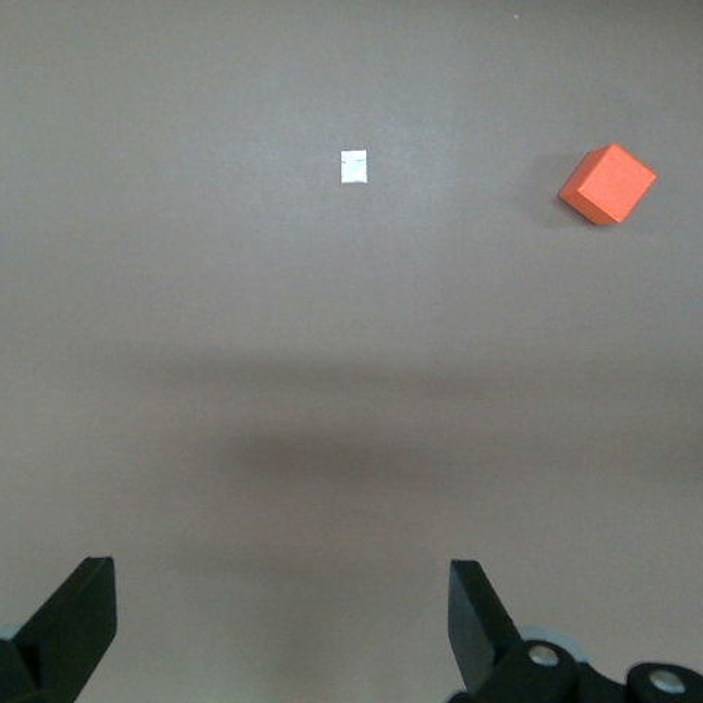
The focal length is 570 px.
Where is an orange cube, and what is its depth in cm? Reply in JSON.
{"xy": [609, 182], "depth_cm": 48.8}
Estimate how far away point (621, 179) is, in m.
0.49
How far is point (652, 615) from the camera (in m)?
0.62
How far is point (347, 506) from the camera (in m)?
0.60
